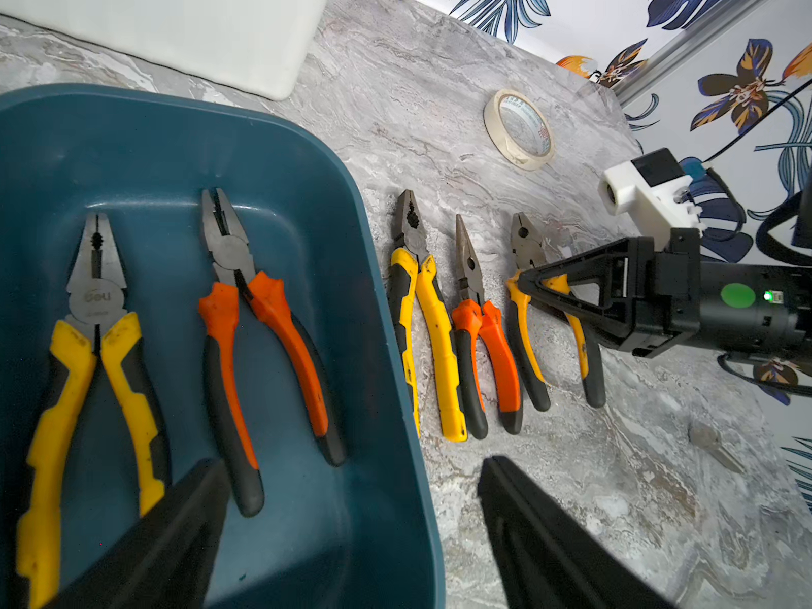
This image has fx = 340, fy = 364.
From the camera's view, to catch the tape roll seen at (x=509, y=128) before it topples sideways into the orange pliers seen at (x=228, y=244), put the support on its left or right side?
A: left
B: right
A
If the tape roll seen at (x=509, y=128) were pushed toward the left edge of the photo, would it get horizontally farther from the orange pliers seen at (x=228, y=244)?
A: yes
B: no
B
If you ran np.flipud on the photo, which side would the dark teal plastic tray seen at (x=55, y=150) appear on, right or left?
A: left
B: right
A
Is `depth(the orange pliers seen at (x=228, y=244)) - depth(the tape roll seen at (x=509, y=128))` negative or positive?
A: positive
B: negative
B
